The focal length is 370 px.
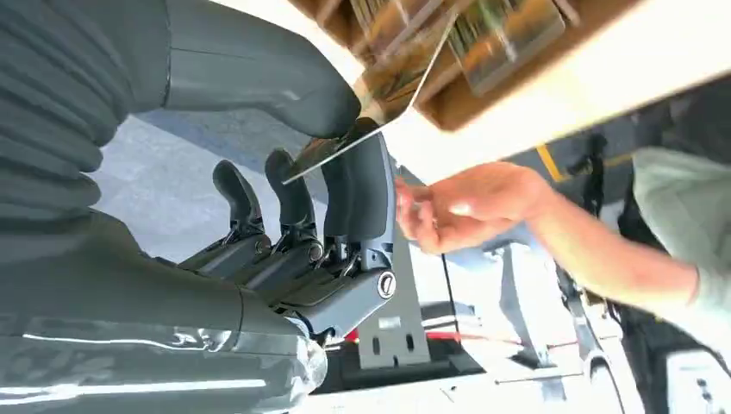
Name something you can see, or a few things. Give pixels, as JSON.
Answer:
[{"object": "card", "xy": [379, 103]}]

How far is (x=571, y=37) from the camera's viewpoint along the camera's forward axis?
0.200 m

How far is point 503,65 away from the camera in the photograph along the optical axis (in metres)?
0.207

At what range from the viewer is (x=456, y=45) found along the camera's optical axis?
0.226m

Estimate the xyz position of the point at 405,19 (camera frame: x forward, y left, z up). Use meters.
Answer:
(0.204, -0.022, 0.105)

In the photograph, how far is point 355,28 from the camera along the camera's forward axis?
24.2cm

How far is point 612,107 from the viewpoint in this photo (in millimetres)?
483

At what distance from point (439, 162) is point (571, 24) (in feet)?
1.242

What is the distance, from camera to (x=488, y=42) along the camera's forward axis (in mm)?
211

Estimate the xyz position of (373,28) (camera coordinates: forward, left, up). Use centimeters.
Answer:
(21.9, -0.4, 10.7)

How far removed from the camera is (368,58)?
0.238 metres

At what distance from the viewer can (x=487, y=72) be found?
0.700 feet
